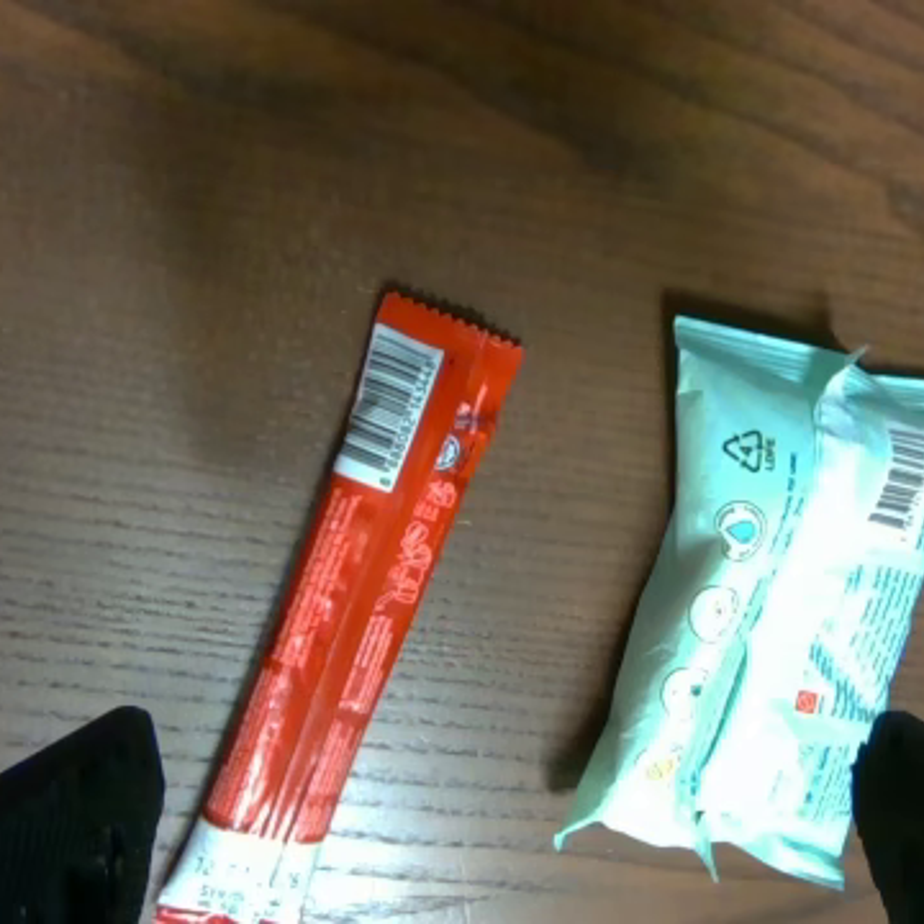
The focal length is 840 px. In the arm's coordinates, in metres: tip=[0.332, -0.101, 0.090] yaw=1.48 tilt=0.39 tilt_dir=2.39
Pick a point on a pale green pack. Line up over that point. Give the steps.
Pale green pack: at (822, 447)
Where the gripper would land: (394, 553)
Error right in the image ≈ 0.092 m
Error up in the image ≈ 0.024 m
Image right, in the arm's axes = (cos(yaw), sin(yaw)) = (cos(1.48), sin(1.48)) = (0.091, 0.996)
Image up, in the arm's axes = (-sin(yaw), cos(yaw)) = (-0.996, 0.091)
Move = error right × image right + error up × image up = 0.092 × (0.091, 0.996) + 0.024 × (-0.996, 0.091) = (-0.016, 0.094) m
New position = tip + move = (0.332, -0.101) + (-0.016, 0.094) = (0.316, -0.007) m
Length of the move = √((-0.016)² + 0.094²) = 0.095 m
Lined up before moving (within 0.02 m)? 0.095 ≥ 0.02, so no
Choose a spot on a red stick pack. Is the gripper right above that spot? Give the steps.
Red stick pack: at (440, 368)
Where the gripper would land: (394, 553)
Error right in the image ≈ 0.010 m
Error up in the image ≈ 0.041 m
Image right, in the arm's axes = (cos(yaw), sin(yaw)) = (cos(1.48), sin(1.48)) = (0.091, 0.996)
Image up, in the arm's axes = (-sin(yaw), cos(yaw)) = (-0.996, 0.091)
Move = error right × image right + error up × image up = 0.010 × (0.091, 0.996) + 0.041 × (-0.996, 0.091) = (-0.040, 0.014) m
New position = tip + move = (0.332, -0.101) + (-0.040, 0.014) = (0.292, -0.087) m
Length of the move = √((-0.040)² + 0.014²) = 0.042 m
Lined up (within 0.02 m)? 0.042 ≥ 0.02, so no
